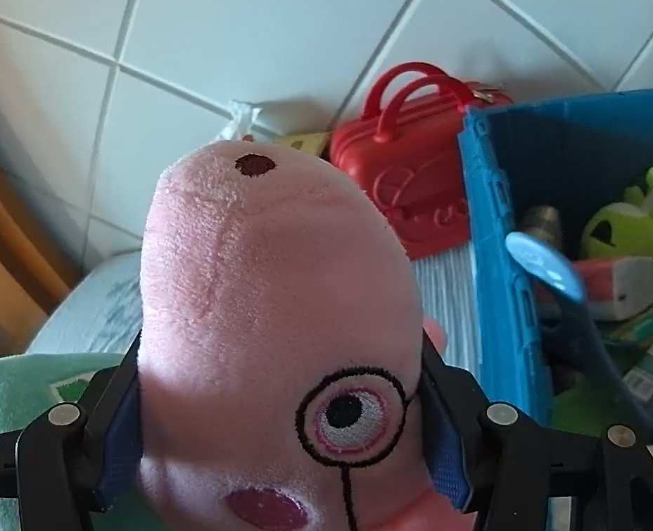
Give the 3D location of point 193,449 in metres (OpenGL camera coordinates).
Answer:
(-0.028, -0.041, -0.087)

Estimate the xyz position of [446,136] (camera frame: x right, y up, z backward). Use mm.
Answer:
(170, 175, -569)

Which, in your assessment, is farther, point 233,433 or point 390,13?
point 390,13

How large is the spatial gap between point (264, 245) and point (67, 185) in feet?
3.370

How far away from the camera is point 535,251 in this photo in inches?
9.97

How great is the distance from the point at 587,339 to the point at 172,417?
0.317 metres

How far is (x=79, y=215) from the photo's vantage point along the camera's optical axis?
0.962 m

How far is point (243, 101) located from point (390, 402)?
0.735 m

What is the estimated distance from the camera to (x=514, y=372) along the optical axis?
0.244 m

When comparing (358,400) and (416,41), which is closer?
(358,400)

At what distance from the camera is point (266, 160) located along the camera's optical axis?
0.305ft

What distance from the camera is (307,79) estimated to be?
0.697 m

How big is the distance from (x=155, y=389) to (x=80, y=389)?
0.034 metres

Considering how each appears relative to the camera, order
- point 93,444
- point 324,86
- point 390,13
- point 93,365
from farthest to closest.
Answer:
point 324,86, point 390,13, point 93,365, point 93,444

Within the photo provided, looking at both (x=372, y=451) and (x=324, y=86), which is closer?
(x=372, y=451)

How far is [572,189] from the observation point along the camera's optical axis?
479 millimetres

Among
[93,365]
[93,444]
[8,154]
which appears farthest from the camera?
[8,154]

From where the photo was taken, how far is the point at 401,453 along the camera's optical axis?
9.1 centimetres

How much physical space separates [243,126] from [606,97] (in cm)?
56.4

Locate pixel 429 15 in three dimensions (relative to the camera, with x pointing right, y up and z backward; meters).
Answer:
(0.175, 0.392, -0.600)

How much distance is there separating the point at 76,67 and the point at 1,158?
38.8cm

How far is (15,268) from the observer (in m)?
0.939

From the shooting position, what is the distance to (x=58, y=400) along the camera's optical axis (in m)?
0.099
